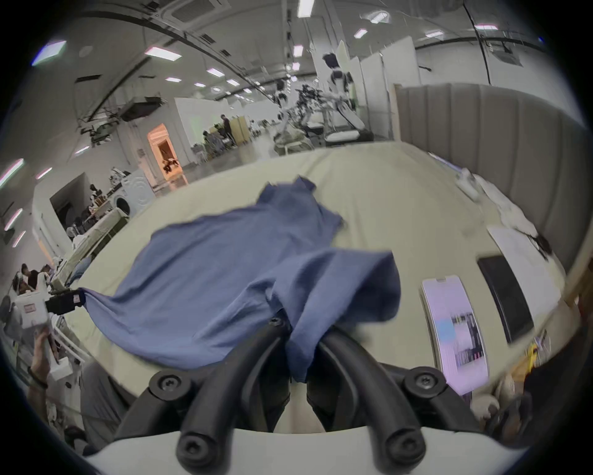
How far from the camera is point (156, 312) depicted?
0.245 metres

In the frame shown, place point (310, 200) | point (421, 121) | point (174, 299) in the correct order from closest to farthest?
point (174, 299), point (310, 200), point (421, 121)

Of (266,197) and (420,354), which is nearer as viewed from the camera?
(420,354)

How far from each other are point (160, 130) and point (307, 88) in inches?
288.56

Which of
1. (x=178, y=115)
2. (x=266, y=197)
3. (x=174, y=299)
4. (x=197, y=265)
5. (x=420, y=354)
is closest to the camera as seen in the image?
(x=420, y=354)

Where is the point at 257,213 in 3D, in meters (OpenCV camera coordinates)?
(-0.100, -0.062, 0.445)

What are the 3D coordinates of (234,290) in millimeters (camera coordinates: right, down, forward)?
(-99, 85, 266)

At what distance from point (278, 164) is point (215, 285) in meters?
0.728

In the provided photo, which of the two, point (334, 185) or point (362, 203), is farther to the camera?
point (334, 185)

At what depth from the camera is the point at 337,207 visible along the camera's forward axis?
15.86 inches

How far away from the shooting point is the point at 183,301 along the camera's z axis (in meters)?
0.262

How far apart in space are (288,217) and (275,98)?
386.4cm

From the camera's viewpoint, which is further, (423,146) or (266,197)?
(423,146)

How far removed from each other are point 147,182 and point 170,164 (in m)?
5.425

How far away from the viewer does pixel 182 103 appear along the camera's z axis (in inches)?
188.40

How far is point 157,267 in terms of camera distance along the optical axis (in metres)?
0.346

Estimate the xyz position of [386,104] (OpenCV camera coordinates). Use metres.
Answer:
(1.653, -2.443, 2.351)

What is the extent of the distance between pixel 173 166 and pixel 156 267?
8358mm

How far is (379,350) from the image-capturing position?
160 mm

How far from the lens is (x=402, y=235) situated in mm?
289

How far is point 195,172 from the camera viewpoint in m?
4.899

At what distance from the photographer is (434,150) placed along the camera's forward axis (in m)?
0.579

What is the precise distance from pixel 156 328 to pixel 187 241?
0.268 metres
